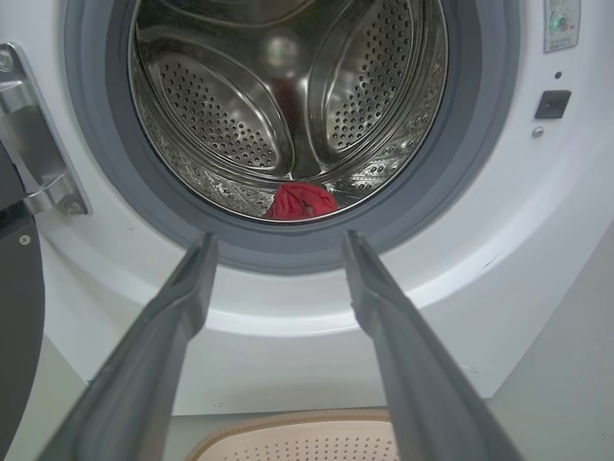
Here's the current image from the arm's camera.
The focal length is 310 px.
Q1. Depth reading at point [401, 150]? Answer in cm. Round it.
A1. 58 cm

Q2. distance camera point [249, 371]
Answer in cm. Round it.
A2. 42 cm

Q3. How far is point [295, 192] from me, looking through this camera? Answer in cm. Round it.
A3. 48 cm

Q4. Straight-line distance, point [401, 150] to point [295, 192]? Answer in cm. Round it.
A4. 23 cm

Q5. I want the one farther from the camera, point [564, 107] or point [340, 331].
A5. point [340, 331]

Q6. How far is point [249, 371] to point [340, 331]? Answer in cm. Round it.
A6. 14 cm

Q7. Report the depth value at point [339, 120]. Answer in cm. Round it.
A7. 64 cm

